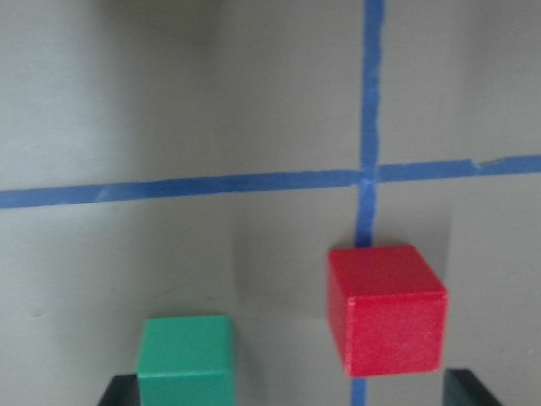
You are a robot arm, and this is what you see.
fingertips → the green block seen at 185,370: 103 millimeters
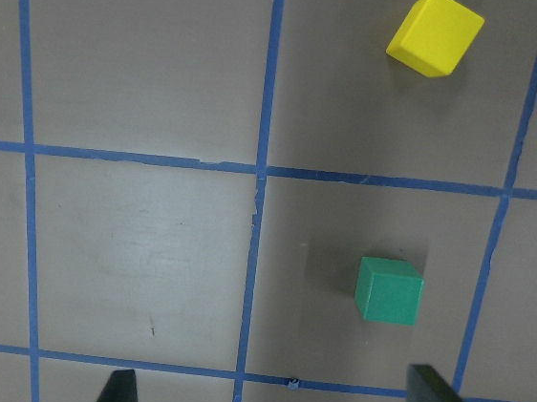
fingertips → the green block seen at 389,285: 288 millimeters
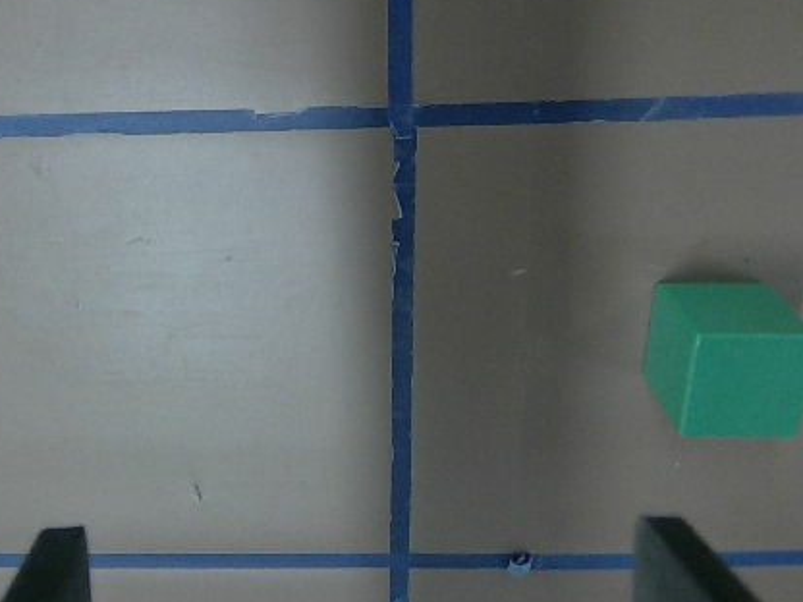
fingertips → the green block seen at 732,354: 259 millimeters
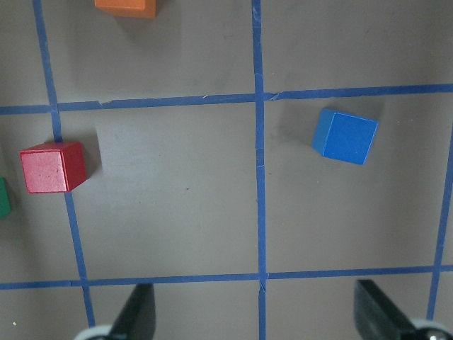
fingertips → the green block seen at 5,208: 391 millimeters
